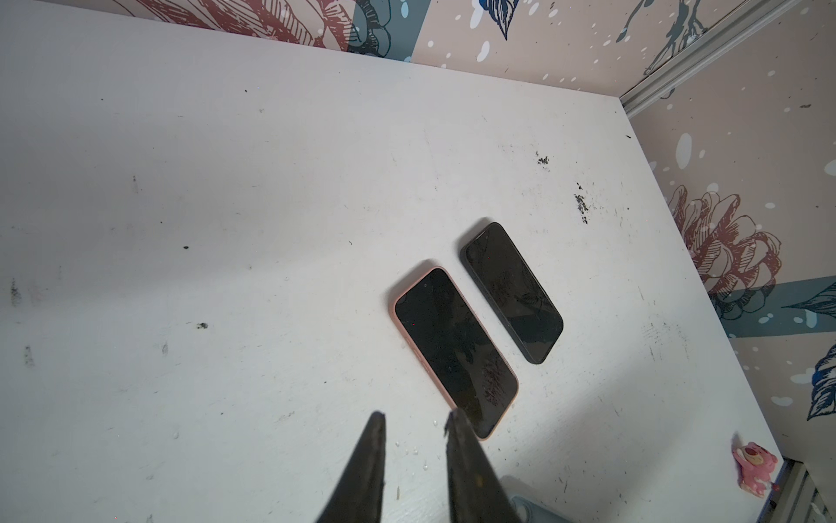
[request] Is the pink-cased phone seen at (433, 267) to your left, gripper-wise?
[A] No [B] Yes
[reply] A
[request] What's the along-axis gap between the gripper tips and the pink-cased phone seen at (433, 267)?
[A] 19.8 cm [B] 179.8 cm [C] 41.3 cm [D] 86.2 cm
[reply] A
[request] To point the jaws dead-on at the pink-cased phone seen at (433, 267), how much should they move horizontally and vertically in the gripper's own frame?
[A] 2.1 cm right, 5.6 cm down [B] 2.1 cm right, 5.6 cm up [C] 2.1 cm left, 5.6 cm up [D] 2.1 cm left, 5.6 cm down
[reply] A
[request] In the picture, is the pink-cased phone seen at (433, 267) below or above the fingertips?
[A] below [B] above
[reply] B
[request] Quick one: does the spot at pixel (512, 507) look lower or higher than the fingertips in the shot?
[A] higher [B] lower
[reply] B
